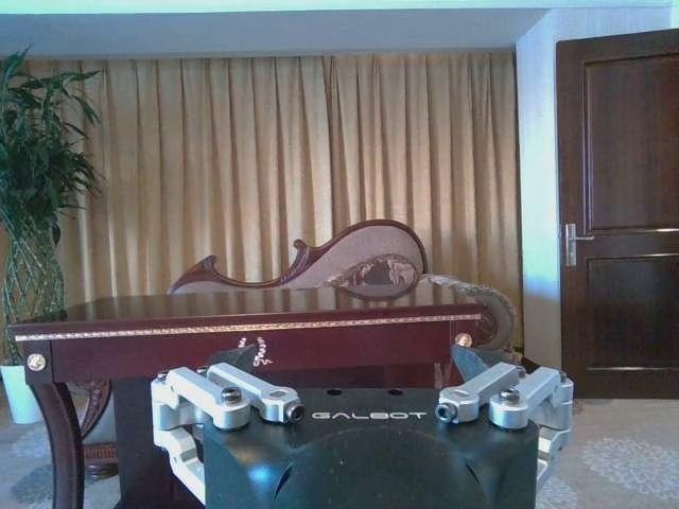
From the dark wooden door located at column 621, row 212 to the point at column 650, row 365 it is 0.9 metres.
The dark wooden door located at column 621, row 212 has a depth from the camera of 2.3 metres.
Given the point at column 650, row 365 and the point at column 302, row 83, the farther one from the lens is the point at column 302, row 83.
Of the point at column 637, row 28 and the point at column 474, row 53, the one nearer the lens is the point at column 637, row 28.
